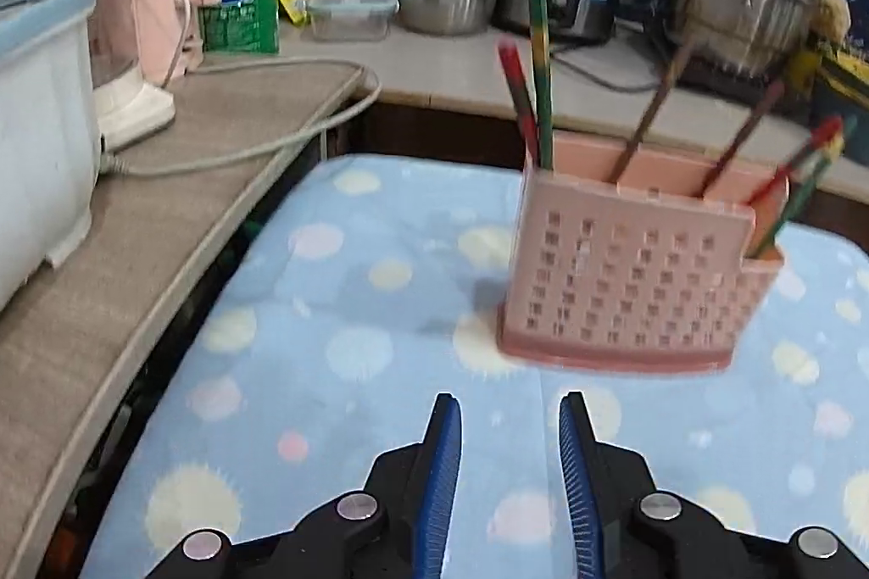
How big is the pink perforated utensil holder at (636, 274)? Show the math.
Actual size ≈ 15.9 cm
Opposite edges: (626, 371), (666, 150)
Size in the image = √((666 - 626)² + (371 - 150)²) = 225 px
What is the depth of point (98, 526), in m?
0.216
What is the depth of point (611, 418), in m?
0.339
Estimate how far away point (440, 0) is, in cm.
78.0
